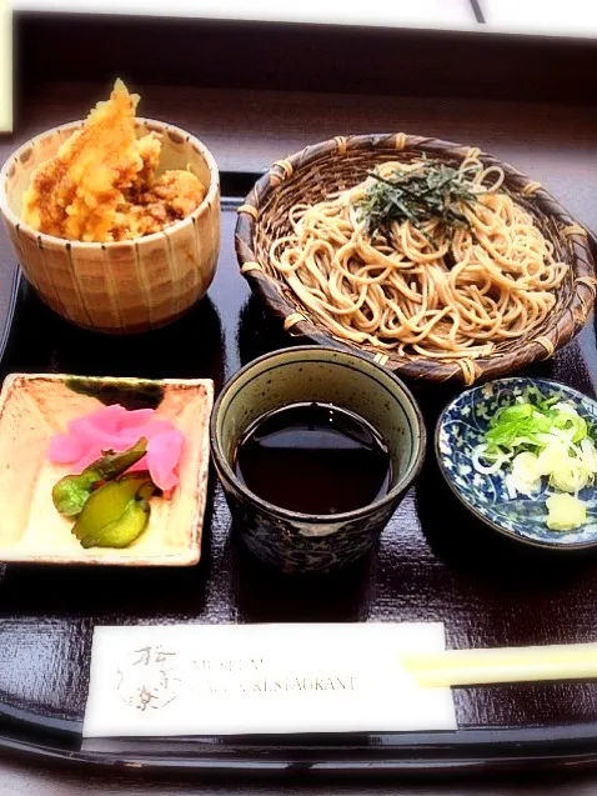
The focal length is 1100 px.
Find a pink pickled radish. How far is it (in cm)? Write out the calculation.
Location: (120, 440)
Edge pixels: (54, 436), (181, 447)
Size in the image = √((181 - 54)² + (447 - 436)²) = 127 px
Actual size ≈ 5.3 cm
Depth = focal length · actual size / size in the image = 1100 · 5.3 / 127 = 45.9 cm
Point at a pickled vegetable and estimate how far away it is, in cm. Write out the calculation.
Location: (93, 477)
Edge pixels: (55, 505), (146, 441)
Size in the image = √((146 - 55)² + (505 - 441)²) = 111 px
Actual size ≈ 4.5 cm
Depth = focal length · actual size / size in the image = 1100 · 4.5 / 111 = 44.6 cm
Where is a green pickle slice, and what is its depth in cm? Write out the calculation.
Location: (115, 512)
Edge pixels: (81, 544), (150, 480)
Size in the image = √((150 - 81)² + (544 - 480)²) = 94 px
Actual size ≈ 3.7 cm
Depth = focal length · actual size / size in the image = 1100 · 3.7 / 94 = 43.3 cm
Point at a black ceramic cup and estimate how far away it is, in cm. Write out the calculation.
Location: (340, 391)
Edge pixels: (297, 571), (330, 349)
Size in the image = √((330 - 297)² + (571 - 349)²) = 224 px
Actual size ≈ 8.6 cm
Depth = focal length · actual size / size in the image = 1100 · 8.6 / 224 = 42.2 cm
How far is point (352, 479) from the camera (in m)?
0.443
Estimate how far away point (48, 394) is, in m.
0.468
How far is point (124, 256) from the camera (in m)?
0.460
